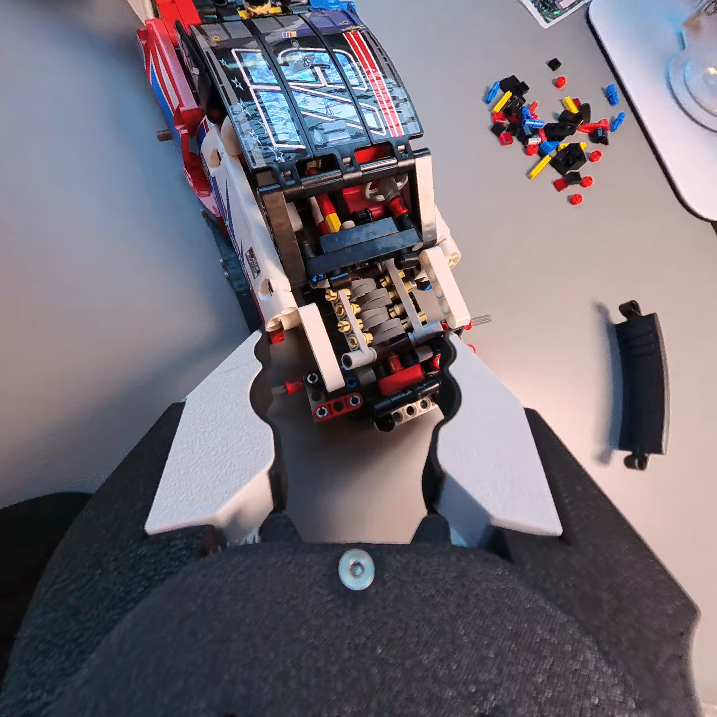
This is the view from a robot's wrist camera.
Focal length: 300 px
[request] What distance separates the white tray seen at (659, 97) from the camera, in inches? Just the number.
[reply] 9.9
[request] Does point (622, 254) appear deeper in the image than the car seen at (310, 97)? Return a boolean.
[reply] true
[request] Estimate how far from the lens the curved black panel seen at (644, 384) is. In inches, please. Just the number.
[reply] 7.2
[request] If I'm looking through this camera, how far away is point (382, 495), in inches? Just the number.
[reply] 6.3
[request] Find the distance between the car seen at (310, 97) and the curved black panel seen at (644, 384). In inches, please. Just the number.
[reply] 9.3
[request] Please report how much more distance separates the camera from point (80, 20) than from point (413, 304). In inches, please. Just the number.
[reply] 1.6
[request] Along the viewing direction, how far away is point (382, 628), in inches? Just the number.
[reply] 1.7
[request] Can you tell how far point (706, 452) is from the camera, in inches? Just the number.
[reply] 7.7
